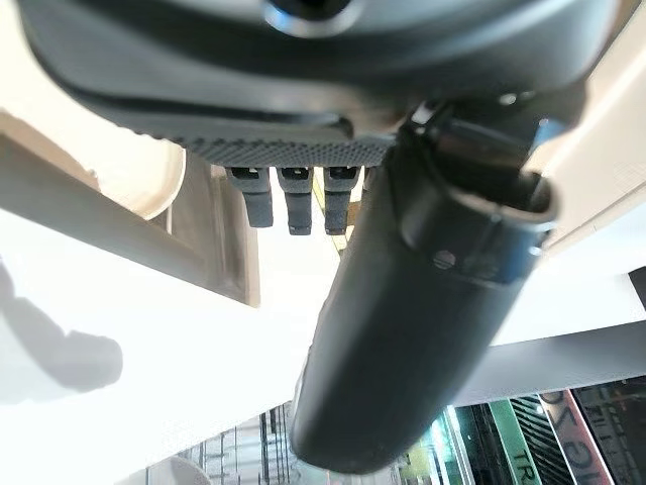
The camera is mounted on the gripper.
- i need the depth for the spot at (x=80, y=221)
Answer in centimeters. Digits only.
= 13.5
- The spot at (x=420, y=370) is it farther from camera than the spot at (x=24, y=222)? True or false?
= False.
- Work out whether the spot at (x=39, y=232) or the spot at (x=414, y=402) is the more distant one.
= spot at (x=39, y=232)
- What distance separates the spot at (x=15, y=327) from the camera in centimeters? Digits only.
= 10.0
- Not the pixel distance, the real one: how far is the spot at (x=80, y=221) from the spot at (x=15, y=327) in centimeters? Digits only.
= 5.2
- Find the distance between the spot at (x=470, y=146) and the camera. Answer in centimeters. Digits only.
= 4.8
